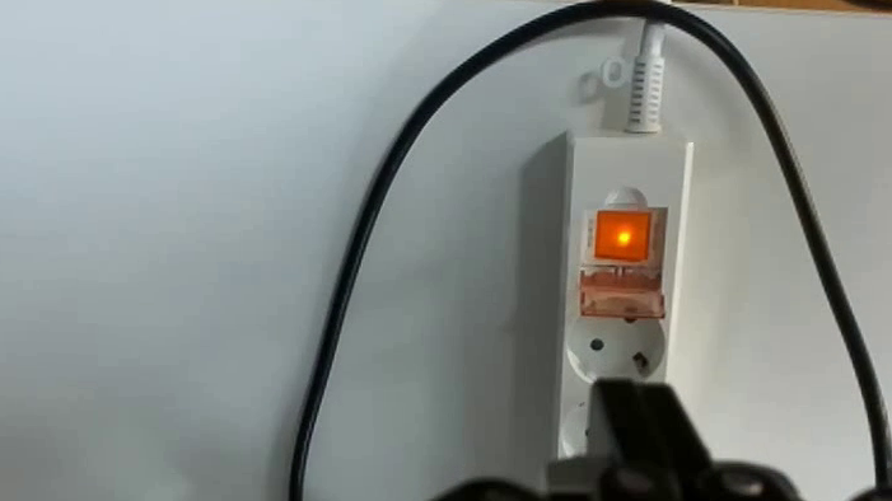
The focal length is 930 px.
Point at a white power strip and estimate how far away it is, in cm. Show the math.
Location: (625, 168)
Opposite edges: (562, 293), (677, 298)
Size in pixels = sqrt((677 - 562)**2 + (298 - 293)**2) = 115 px
Actual size ~ 4.6 cm
Depth = focal length * actual size / size in pixels = 930 * 4.6 / 115 = 37.2 cm
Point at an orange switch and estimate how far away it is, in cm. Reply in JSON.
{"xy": [620, 225], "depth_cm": 37.7}
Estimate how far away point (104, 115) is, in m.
0.427
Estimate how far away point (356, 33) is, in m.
0.400
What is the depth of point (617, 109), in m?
0.394
